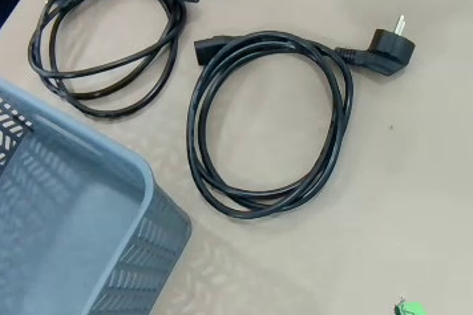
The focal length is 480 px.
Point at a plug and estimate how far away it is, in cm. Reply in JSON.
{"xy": [388, 53], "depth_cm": 38.4}
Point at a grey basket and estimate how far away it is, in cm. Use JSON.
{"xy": [25, 237], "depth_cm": 41.3}
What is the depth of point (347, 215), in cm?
38.4
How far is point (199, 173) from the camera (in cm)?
39.7
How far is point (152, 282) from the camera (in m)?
0.356
